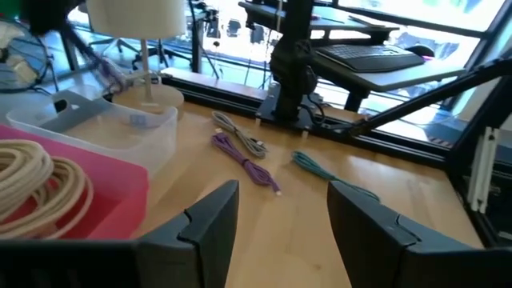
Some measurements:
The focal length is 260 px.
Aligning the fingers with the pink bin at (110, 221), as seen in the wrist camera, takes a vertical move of four inches down.
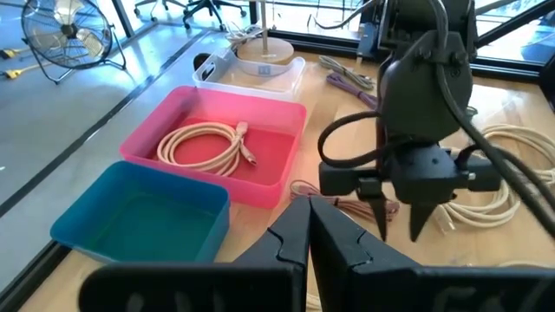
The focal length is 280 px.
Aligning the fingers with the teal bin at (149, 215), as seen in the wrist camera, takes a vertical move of six inches down.
